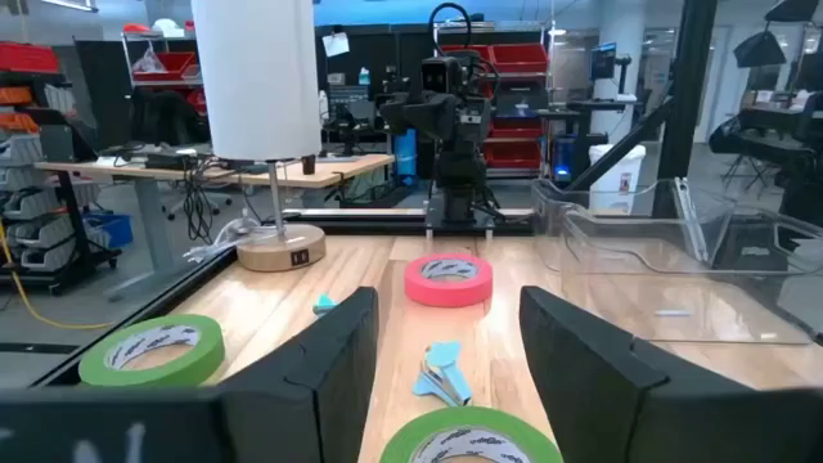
To help someone find the green tape roll located at (193, 329), should I tell them to look left of the red-pink tape roll located at (435, 293) in the image? yes
After a horizontal flip of the picture, would the green tape roll located at (193, 329) sit further to the right or left than the red-pink tape roll located at (435, 293)? right
